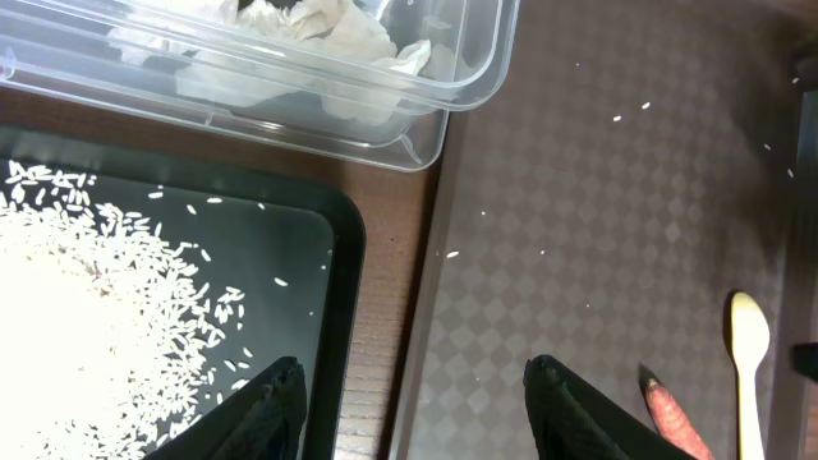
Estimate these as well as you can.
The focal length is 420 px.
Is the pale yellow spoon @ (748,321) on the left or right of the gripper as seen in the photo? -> right
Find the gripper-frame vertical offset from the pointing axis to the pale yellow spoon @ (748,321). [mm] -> 114 mm down
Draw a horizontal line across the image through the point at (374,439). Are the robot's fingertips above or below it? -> above
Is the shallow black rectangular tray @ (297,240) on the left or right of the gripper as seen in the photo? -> left
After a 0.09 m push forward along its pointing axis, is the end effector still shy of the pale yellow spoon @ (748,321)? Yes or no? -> yes
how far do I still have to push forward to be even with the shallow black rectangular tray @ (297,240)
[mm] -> about 121 mm
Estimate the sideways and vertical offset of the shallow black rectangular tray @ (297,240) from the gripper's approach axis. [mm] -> 60 mm to the left, 28 mm down
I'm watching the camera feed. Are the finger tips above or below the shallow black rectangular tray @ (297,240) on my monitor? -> below
